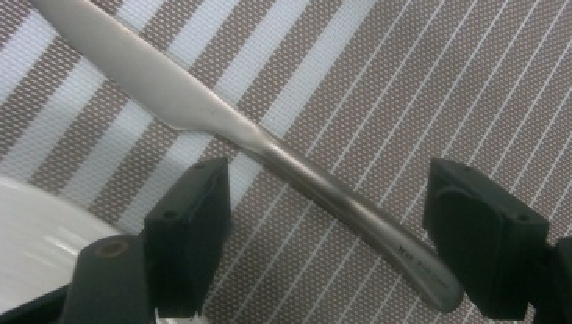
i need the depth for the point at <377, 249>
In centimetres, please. 14.6
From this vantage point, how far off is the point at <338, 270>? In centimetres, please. 14.5
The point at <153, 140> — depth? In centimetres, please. 13.4
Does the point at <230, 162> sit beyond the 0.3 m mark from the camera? no
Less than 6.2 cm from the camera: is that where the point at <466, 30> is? no
